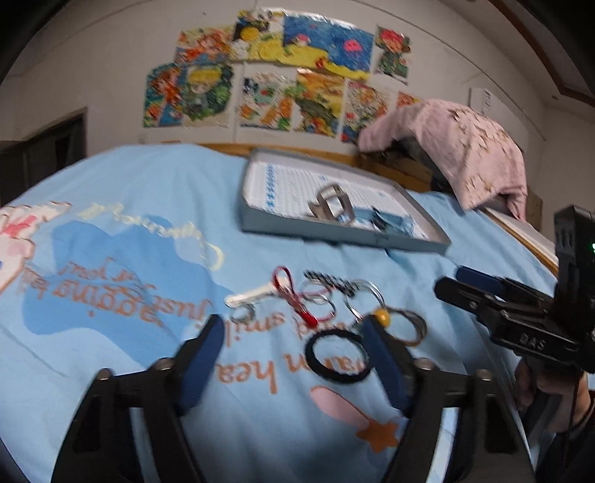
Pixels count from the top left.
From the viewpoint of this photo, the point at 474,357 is 15.3cm away.
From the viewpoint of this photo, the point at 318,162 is 45.4cm away.
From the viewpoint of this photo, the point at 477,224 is 39.0cm away.
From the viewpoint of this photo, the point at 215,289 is 19.0cm away.
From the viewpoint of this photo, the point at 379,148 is 89.5cm away.
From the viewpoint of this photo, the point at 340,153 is 113.2cm away.
